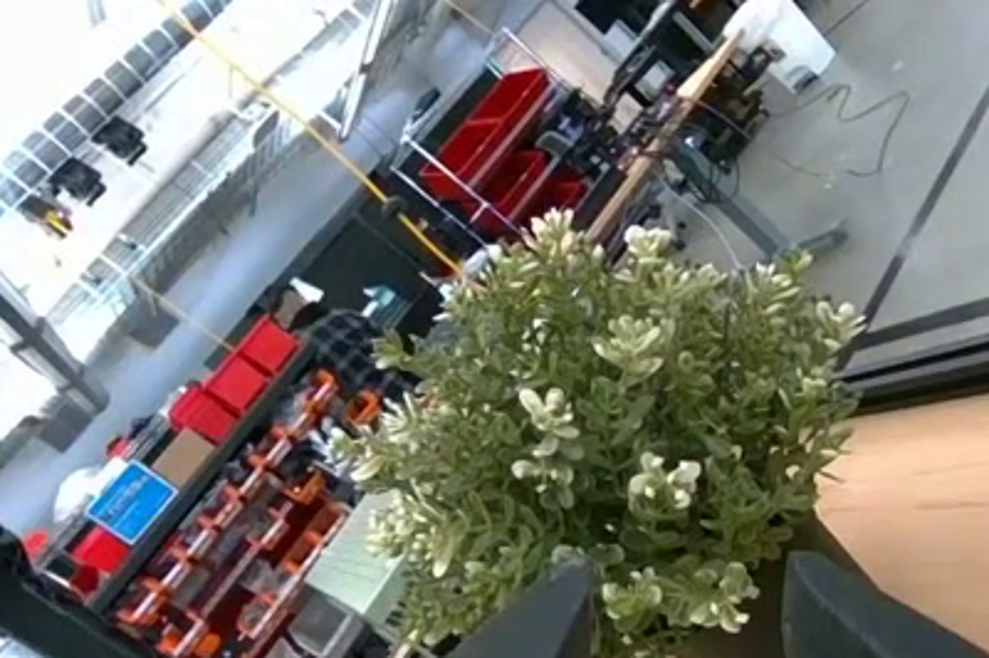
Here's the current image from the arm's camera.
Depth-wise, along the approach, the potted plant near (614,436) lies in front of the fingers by 6 inches.
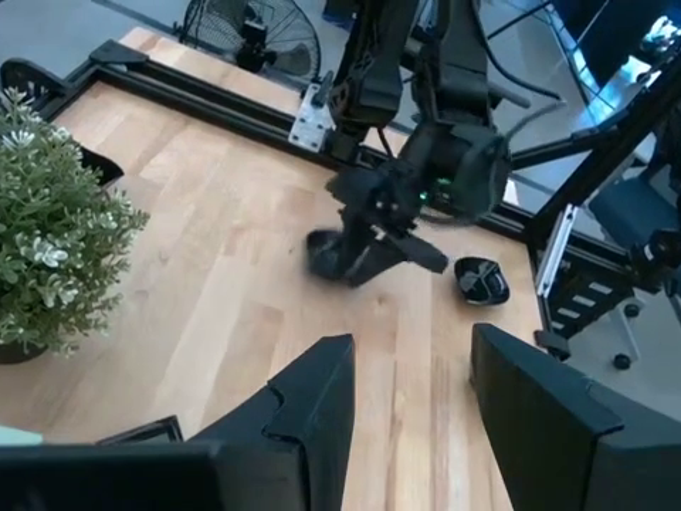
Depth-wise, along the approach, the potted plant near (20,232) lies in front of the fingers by 7 inches.
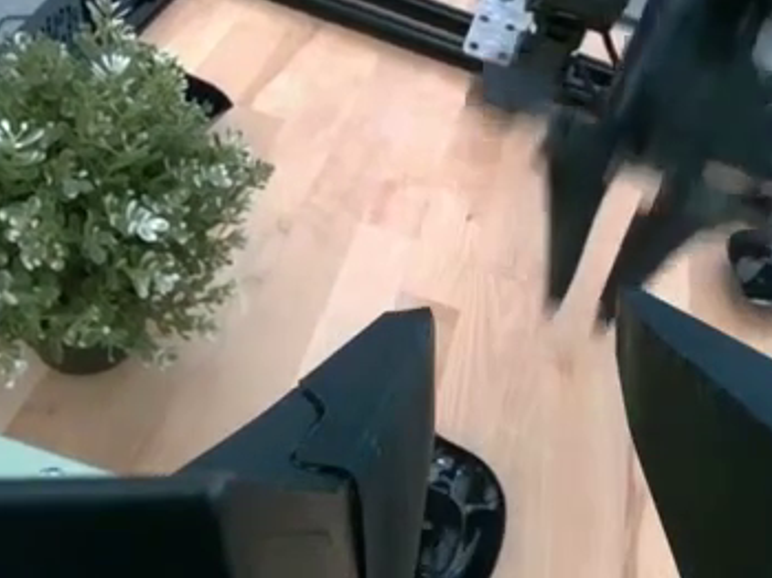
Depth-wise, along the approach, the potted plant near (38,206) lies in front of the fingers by 7 inches.
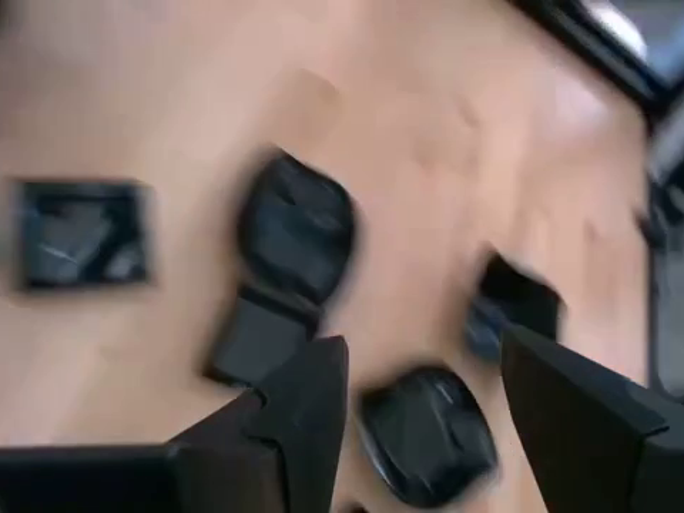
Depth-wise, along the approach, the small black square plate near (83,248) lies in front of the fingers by 5 inches.
